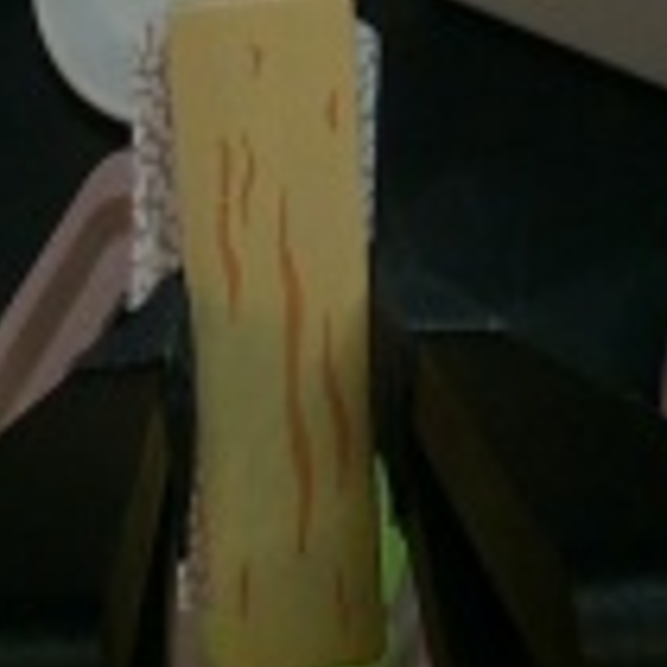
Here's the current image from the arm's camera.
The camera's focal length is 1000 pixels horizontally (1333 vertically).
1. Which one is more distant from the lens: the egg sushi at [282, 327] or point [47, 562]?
The egg sushi at [282, 327]
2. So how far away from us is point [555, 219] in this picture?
30.8 centimeters
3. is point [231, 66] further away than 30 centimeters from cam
No
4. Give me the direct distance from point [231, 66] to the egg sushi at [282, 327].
2.6 centimeters
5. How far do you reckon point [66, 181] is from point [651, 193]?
18.0 centimeters
